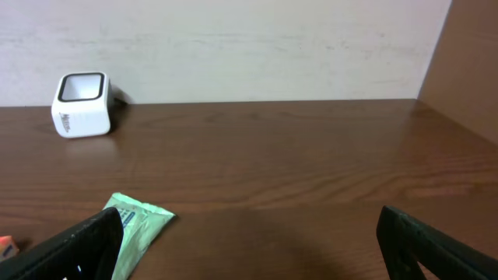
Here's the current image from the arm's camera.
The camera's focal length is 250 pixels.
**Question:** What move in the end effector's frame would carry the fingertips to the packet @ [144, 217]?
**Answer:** 11.1 centimeters to the left, 11.7 centimeters down and 13.8 centimeters forward

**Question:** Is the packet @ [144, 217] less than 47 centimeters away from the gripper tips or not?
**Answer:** yes

